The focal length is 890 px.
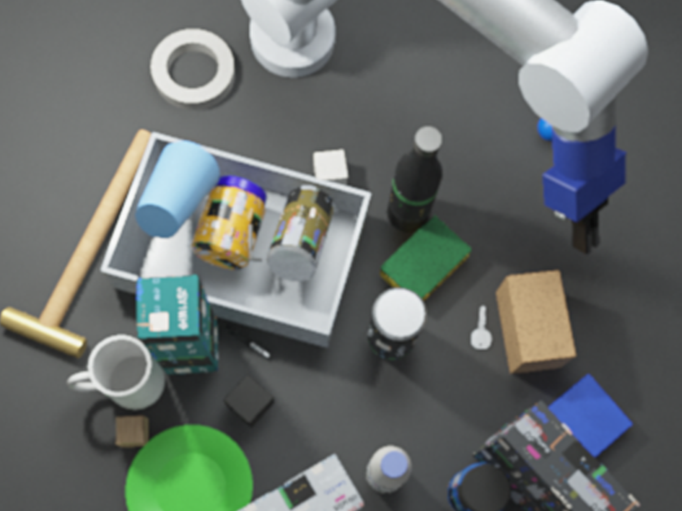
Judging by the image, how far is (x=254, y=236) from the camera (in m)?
1.181

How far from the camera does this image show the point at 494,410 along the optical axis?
1169 millimetres

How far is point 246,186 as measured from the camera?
3.864ft

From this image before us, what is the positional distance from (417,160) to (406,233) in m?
0.198

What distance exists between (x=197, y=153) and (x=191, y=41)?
24.3 centimetres

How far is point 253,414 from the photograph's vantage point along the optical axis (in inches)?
43.81

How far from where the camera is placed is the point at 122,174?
48.58 inches

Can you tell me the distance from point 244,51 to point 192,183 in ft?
0.988

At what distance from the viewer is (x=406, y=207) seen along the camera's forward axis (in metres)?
1.165

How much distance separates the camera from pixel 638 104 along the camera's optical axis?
1.324m

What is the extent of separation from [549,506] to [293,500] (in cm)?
33.8

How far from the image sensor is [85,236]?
120.5 centimetres

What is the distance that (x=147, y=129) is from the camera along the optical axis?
1285mm

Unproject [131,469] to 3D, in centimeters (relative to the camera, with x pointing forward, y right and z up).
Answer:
(111.5, -26.6, -27.1)

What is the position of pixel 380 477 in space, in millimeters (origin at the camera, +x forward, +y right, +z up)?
(1034, 46, -263)

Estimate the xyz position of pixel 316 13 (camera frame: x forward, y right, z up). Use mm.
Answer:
(1218, -32, 322)

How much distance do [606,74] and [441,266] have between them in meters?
0.374
